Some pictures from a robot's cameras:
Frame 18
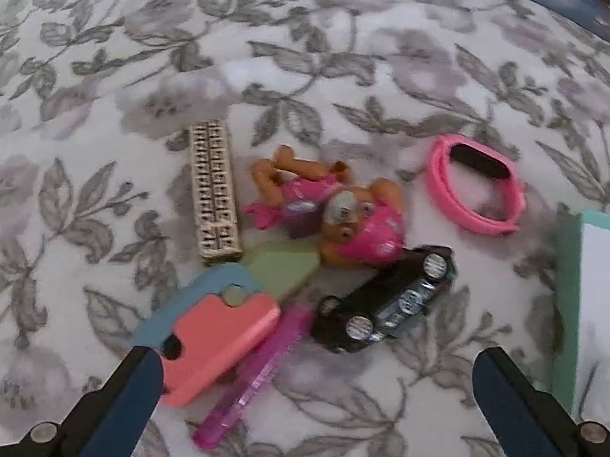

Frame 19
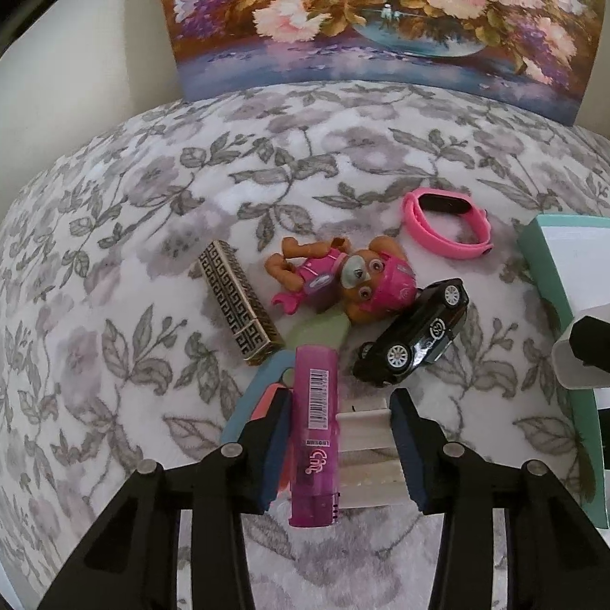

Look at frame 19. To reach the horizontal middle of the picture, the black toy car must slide left.
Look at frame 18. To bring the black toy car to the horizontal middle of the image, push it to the left.
